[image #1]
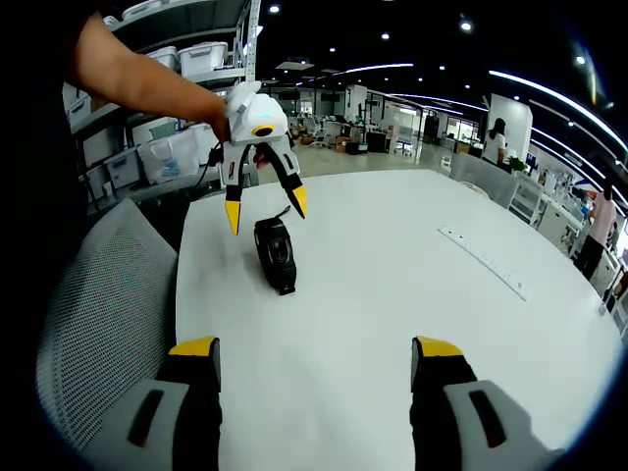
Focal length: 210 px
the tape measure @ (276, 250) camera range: 10.8 inches.
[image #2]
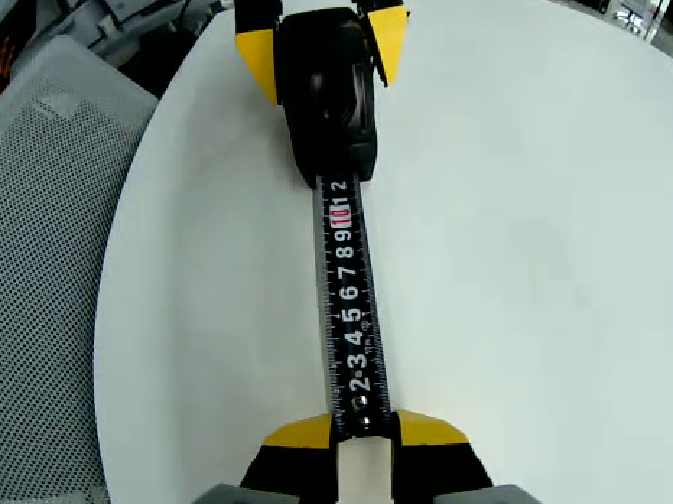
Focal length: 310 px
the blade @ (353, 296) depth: 5.2 inches.
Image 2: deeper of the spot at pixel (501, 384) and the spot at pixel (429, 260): The spot at pixel (429, 260).
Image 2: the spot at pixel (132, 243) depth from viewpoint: 7.1 inches.
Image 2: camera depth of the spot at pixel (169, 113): 9.5 inches.
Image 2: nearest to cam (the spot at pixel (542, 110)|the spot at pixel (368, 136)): The spot at pixel (368, 136).
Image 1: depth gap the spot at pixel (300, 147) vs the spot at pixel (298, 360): 178.6 inches.
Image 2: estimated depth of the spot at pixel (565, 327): 4.8 inches.
